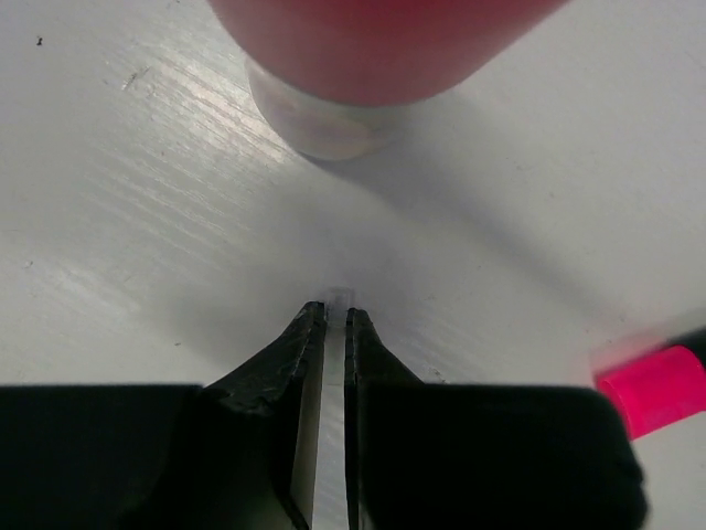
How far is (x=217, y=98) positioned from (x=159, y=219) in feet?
0.140

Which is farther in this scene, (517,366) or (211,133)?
(517,366)

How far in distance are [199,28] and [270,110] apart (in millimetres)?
36

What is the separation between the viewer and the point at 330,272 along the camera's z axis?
0.149m

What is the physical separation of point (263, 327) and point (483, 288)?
0.079 m

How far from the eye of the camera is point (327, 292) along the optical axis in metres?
0.150

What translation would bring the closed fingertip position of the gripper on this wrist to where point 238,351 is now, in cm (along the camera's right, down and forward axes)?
(-3.4, 1.2, 0.2)

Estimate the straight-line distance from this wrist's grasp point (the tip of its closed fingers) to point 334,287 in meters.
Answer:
0.010

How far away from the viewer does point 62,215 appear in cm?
13.7

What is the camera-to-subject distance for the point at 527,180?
15.0cm

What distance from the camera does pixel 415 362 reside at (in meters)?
0.158

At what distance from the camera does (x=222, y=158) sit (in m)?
0.138

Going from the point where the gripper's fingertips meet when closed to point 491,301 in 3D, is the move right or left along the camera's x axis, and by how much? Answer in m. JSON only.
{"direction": "right", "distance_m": 0.056}

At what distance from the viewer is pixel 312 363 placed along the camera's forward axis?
0.097m

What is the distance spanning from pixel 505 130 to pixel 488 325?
68 millimetres

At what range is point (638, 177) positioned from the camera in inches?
6.04

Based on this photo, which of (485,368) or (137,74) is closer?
(137,74)

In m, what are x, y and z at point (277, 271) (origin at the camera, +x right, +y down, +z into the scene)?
(-0.026, 0.001, 0.147)

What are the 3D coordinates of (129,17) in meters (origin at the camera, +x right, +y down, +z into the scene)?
(-0.067, -0.075, 0.128)

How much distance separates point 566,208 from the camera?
0.153 m

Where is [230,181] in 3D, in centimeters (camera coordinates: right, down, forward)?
(-4.0, -2.8, 14.0)

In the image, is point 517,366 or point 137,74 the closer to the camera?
point 137,74

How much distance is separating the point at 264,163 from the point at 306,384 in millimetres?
81

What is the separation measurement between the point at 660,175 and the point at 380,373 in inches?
5.36

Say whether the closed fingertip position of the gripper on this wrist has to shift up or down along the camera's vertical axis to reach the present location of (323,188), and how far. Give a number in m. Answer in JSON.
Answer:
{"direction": "up", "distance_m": 0.043}
